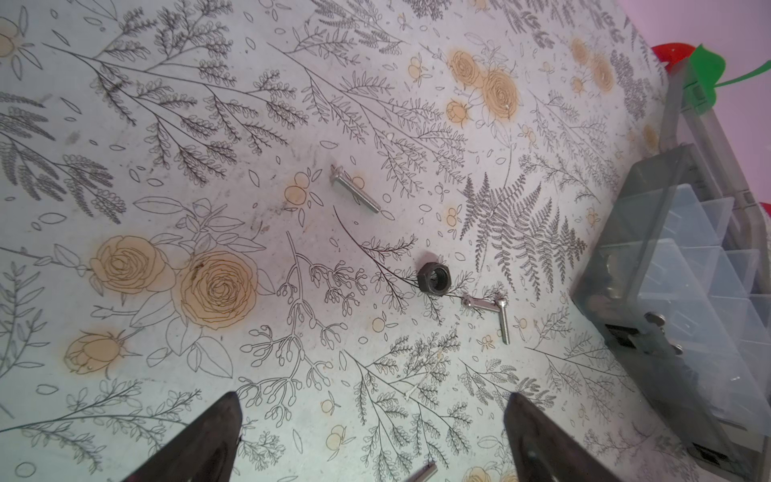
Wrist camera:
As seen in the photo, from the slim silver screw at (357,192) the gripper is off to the right.
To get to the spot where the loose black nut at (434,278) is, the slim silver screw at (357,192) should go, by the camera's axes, 5.4 cm to the right, 5.4 cm down and 2.0 cm forward.
